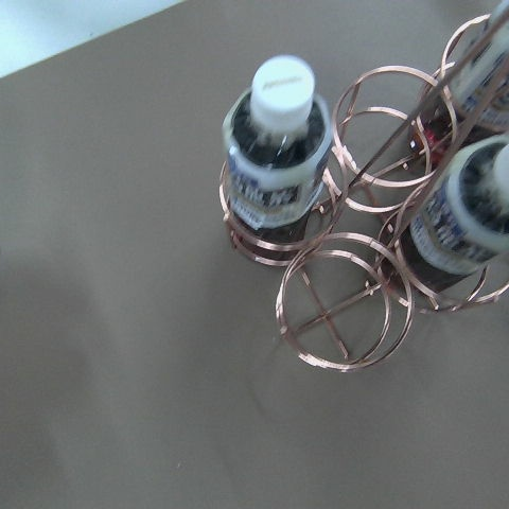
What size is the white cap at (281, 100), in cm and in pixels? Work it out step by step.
Actual size ≈ 3.7 cm
Opposite edges: (279, 132), (286, 55)
Size in the image = sqrt((286 - 279)^2 + (132 - 55)^2) = 77 px
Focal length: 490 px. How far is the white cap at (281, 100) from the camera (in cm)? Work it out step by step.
Depth = focal length * actual size / size in the image = 490 * 3.7 / 77 = 23.5 cm
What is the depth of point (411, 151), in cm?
45.5
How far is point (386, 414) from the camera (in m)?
0.416
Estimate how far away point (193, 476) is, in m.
0.411
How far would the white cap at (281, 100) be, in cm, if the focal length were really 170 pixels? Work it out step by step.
Depth = focal length * actual size / size in the image = 170 * 3.7 / 77 = 8.2 cm
